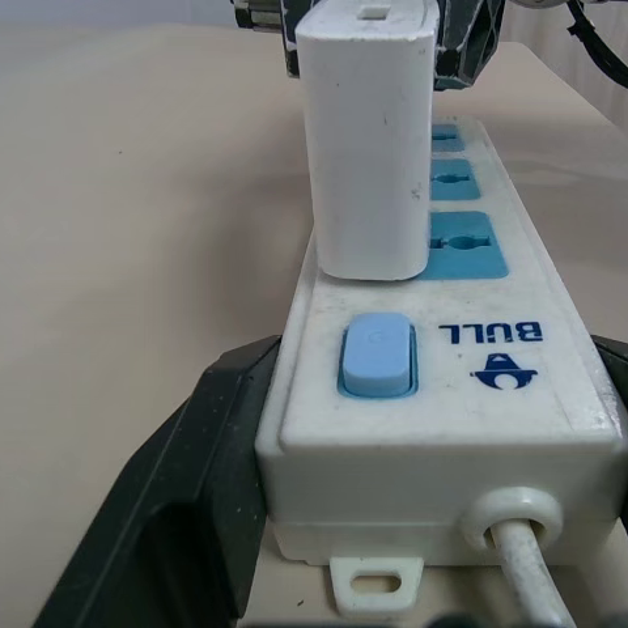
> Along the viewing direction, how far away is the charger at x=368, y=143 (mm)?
about 86 mm
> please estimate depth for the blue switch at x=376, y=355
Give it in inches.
about 3.3 in
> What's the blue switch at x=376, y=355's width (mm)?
about 12 mm
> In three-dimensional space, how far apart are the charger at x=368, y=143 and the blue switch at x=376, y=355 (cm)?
about 3.5 cm
